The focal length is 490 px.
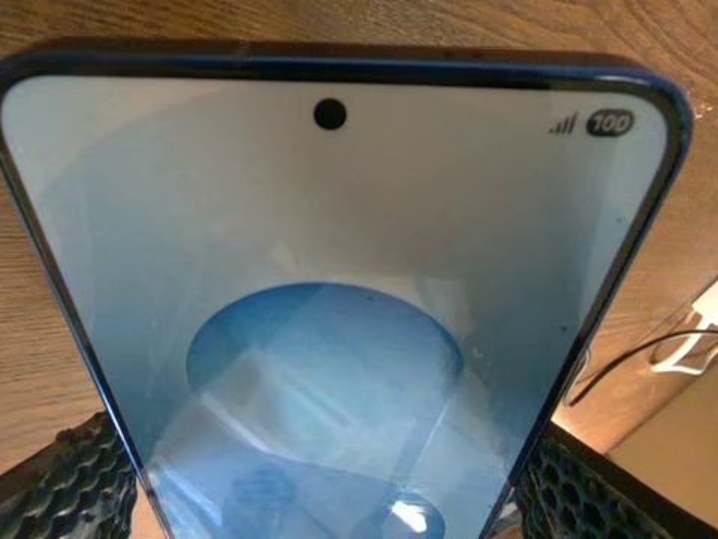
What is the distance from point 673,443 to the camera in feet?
2.64

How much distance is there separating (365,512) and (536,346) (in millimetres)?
49

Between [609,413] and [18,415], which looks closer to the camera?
[18,415]

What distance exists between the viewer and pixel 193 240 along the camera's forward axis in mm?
62

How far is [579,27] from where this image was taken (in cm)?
15.8

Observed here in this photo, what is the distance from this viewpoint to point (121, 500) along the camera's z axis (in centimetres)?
8.7

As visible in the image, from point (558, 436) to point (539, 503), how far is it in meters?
0.01

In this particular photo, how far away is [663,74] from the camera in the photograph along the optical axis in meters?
0.20

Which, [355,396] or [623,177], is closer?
[623,177]

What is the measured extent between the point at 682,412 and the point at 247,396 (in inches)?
36.25

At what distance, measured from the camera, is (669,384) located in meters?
0.69

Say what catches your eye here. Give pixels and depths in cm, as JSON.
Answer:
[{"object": "phone", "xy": [335, 316], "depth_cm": 6.9}]

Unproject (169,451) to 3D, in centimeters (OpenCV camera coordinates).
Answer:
(-3.4, 3.2, 8.4)

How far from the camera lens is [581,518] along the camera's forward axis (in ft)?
0.24

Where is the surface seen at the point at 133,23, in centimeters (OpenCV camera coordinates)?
(-4.6, -5.0, 9.7)

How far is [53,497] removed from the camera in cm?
6.8

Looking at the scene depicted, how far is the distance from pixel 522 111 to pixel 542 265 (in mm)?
21

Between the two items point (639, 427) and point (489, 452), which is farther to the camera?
point (639, 427)
